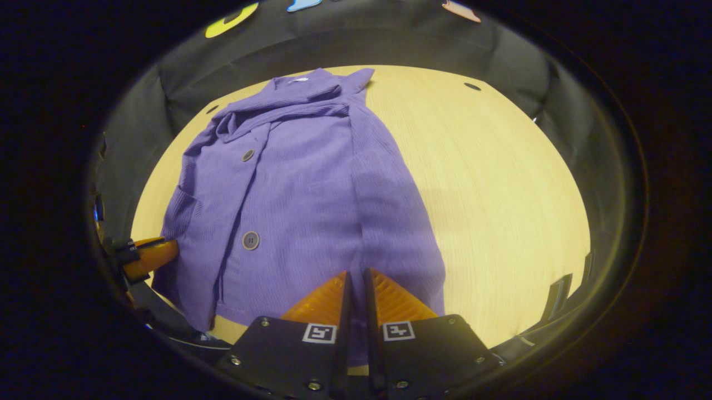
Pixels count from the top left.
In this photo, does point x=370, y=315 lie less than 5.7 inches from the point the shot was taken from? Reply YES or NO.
YES
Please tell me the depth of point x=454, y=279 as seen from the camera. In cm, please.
around 12.7 centimeters
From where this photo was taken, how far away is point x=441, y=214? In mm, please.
around 158 millimeters
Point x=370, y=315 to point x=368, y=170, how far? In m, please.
around 0.137 meters
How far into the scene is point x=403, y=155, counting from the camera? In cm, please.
around 19.5 centimeters
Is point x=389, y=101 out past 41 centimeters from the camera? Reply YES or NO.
NO
